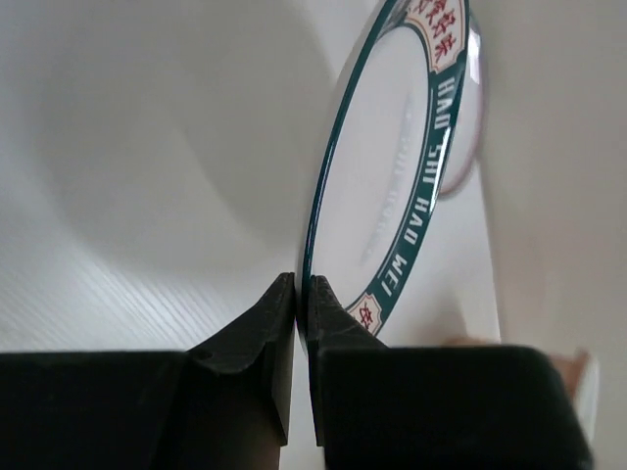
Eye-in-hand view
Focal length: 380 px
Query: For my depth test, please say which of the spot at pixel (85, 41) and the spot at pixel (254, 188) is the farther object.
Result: The spot at pixel (254, 188).
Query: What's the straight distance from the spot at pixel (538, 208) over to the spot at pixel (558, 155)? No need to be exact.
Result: Roughly 0.08 m.
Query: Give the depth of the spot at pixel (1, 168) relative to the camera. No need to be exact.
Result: Roughly 0.15 m.
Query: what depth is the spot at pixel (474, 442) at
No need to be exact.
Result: Roughly 0.03 m.
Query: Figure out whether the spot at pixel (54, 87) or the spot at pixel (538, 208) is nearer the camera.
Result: The spot at pixel (54, 87).
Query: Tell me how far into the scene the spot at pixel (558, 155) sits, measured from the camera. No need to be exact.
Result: Roughly 0.46 m.
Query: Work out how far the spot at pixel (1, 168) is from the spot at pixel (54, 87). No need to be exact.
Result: Roughly 0.04 m.
